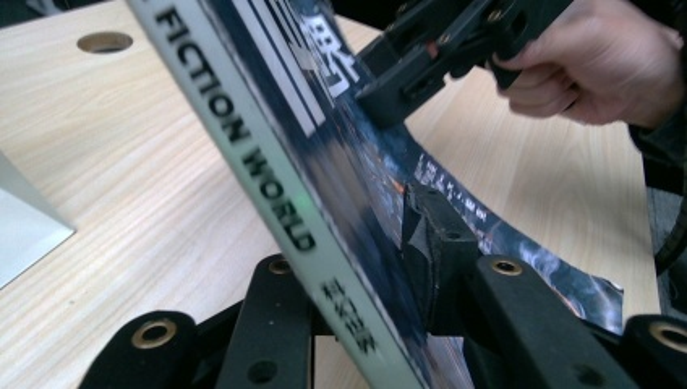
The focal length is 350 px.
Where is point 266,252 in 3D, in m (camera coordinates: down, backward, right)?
(0.035, -0.212, -0.045)

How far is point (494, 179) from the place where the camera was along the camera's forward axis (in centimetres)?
28.9

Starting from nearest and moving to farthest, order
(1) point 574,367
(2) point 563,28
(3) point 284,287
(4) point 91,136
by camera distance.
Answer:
(1) point 574,367
(3) point 284,287
(2) point 563,28
(4) point 91,136

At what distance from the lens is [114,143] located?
257 millimetres

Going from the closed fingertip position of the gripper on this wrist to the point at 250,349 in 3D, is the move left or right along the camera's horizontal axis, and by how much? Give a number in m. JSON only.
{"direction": "left", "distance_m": 0.025}

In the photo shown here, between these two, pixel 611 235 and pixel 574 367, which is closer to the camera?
pixel 574 367

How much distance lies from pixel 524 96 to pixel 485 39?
7.2cm

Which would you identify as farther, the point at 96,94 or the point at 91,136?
the point at 96,94

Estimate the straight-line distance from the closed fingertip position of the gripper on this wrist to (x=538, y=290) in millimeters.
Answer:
55

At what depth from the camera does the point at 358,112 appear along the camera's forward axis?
0.558 feet

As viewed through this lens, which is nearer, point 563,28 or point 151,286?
point 563,28

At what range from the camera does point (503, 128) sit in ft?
1.123

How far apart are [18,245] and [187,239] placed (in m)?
0.087

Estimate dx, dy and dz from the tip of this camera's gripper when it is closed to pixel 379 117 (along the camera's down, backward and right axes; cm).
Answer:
(-4.5, -6.3, 0.8)

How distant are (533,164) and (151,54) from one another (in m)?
0.381

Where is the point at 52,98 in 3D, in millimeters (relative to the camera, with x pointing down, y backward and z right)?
(-78, -283, -235)

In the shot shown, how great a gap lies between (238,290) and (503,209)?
0.198 meters

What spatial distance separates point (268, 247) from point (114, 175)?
0.395ft

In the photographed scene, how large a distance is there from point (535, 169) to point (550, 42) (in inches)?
6.45

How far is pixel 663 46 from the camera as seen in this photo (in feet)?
0.599

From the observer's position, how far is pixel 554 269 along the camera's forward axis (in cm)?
22.4

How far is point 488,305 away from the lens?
6.5 centimetres

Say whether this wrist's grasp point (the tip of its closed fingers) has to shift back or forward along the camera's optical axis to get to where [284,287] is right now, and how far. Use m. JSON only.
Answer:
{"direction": "back", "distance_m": 0.040}

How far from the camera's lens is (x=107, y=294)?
18.2 centimetres

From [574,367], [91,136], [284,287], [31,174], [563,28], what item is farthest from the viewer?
[91,136]

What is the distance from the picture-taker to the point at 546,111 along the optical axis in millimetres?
214

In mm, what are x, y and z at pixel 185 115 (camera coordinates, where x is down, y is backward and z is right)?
(-65, -291, -130)
